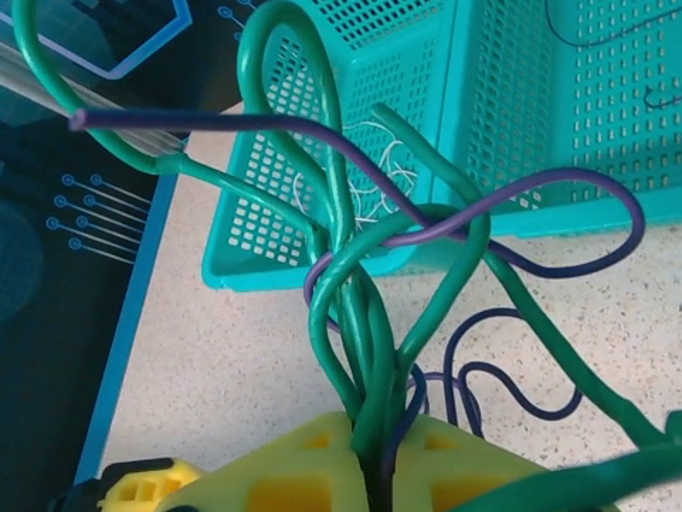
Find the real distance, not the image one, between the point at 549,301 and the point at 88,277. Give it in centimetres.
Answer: I'd say 72.0 centimetres.
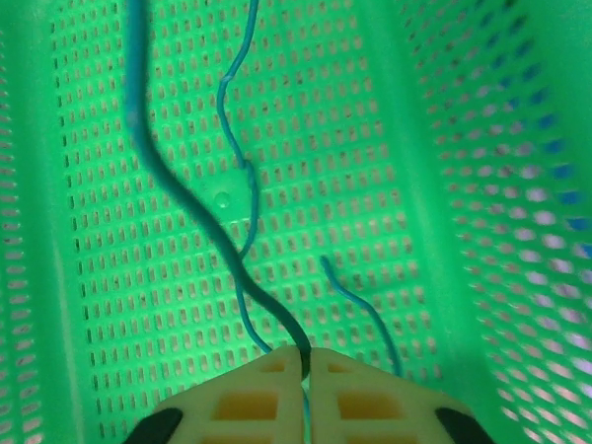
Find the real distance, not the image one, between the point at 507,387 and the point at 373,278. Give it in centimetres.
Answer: I'd say 6.8 centimetres.
